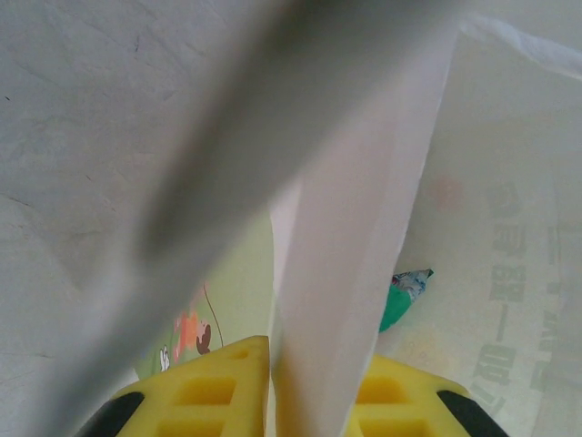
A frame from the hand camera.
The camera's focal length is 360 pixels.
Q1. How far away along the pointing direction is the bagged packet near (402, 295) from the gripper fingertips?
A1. Approx. 12.3cm.

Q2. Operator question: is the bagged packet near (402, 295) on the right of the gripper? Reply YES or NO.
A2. YES.

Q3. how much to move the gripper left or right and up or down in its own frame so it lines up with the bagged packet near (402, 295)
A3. Right: 7.7cm; down: 7.7cm.

